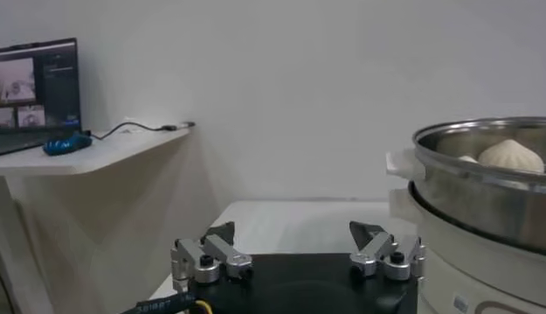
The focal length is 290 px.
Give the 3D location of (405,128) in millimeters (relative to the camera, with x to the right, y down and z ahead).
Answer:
(302, -65, 646)

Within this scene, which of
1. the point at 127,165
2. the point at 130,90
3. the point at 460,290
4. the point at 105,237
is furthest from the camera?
the point at 105,237

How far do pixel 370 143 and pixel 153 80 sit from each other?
1.943 feet

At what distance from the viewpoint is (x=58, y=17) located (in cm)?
80.3

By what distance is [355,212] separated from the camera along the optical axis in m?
0.660

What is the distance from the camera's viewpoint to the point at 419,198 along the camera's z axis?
0.356 m

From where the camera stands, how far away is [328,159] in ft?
2.343

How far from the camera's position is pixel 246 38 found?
68.5cm

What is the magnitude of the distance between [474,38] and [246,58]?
1.598ft

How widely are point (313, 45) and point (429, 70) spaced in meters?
0.255

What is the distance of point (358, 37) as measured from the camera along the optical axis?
620 millimetres

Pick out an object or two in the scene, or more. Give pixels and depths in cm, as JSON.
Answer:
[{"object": "steamer", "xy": [494, 192], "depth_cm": 25.4}]

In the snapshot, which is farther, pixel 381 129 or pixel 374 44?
pixel 381 129

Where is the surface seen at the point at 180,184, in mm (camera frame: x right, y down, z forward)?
(-273, 80, 849)

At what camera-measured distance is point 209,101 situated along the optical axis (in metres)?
0.754

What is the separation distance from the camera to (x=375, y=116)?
65.7cm

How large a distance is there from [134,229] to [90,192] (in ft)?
0.631

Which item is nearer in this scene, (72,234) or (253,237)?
(253,237)
